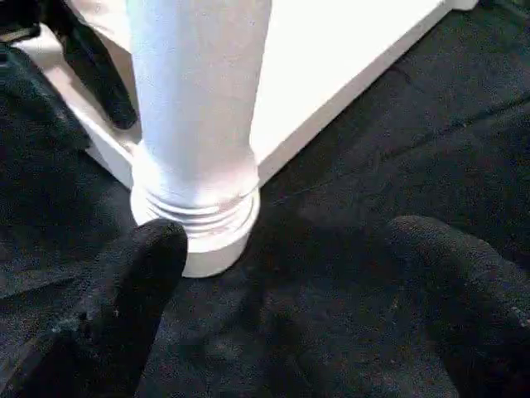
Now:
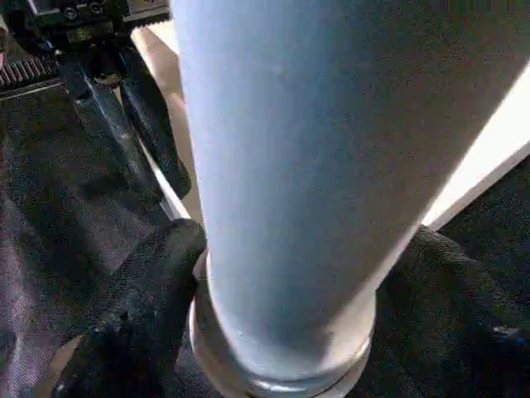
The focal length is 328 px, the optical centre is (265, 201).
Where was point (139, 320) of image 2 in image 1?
on the gripper
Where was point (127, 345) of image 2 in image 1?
on the gripper
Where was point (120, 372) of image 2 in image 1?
on the gripper
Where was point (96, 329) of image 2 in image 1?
on the gripper
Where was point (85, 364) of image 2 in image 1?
on the gripper
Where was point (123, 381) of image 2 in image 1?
on the gripper
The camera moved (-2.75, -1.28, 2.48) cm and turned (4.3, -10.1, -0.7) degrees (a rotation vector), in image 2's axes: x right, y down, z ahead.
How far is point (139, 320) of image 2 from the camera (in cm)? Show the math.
In image 1: it moves with the camera, so can't triangulate
Depth ≈ 6.4 cm
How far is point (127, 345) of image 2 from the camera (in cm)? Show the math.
In image 1: it moves with the camera, so can't triangulate
Depth ≈ 6.2 cm
